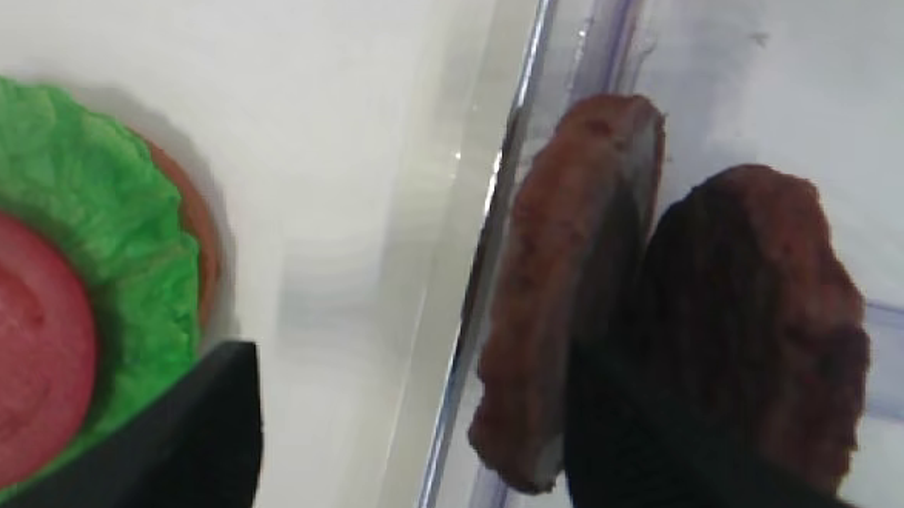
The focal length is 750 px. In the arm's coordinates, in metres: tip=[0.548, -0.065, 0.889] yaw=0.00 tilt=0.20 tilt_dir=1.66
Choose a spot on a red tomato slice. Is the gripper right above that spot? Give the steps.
Red tomato slice: at (5, 314)
Spot straight below the gripper: (417, 261)
Offset right in the picture ≈ -0.102 m
Offset up in the picture ≈ -0.007 m
Picture right, in the arm's axes = (cos(yaw), sin(yaw)) = (cos(0.00), sin(0.00)) = (1.000, 0.000)
Picture up, in the arm's axes = (-sin(yaw), cos(yaw)) = (0.000, 1.000)
Move = offset right × picture right + offset up × picture up = -0.102 × (1.000, 0.000) + (-0.007) × (0.000, 1.000) = (-0.102, -0.007) m
Target = tip + move = (0.548, -0.065) + (-0.102, -0.007) = (0.446, -0.072) m
Distance to move = √((-0.102)² + (-0.007)²) = 0.102 m
Lined up (within 0.02 m)? 0.102 ≥ 0.02, so no
